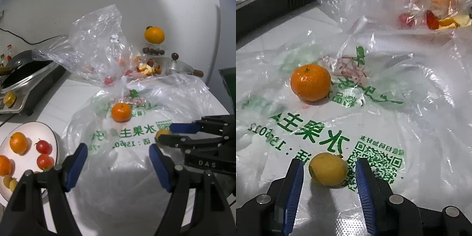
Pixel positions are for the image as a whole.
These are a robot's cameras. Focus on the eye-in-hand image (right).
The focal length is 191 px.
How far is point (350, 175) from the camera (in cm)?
14.1
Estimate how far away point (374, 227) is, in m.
0.068
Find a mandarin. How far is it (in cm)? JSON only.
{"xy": [310, 82], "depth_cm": 17.7}
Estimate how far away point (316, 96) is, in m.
0.184
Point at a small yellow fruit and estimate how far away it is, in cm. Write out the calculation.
Location: (329, 169)
Edge pixels: (308, 165), (347, 174)
Size in pixels = √((347 - 308)² + (174 - 165)²) = 40 px
Actual size ≈ 2.9 cm
Depth = focal length × actual size / size in pixels = 191 × 2.9 / 40 = 13.8 cm
